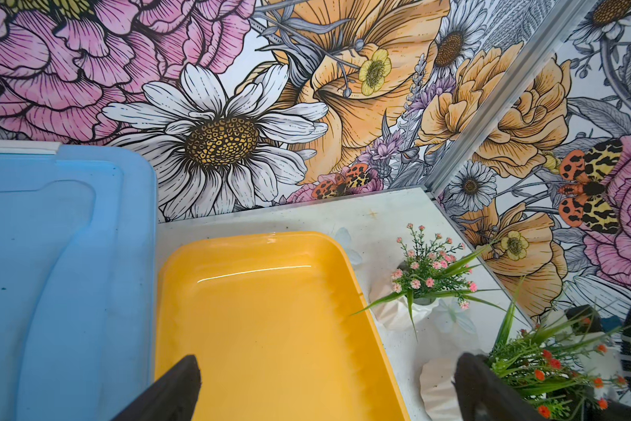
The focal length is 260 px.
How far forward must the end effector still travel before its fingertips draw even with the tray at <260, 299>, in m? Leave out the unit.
0.237

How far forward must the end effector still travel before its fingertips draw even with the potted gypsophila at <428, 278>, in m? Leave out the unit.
0.214

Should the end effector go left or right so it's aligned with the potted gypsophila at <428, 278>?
right

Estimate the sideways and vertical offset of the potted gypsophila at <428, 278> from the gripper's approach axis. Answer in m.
right 0.128; down 0.128

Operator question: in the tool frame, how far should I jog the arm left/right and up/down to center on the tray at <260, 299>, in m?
left 0.106; down 0.183

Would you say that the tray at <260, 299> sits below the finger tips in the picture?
no

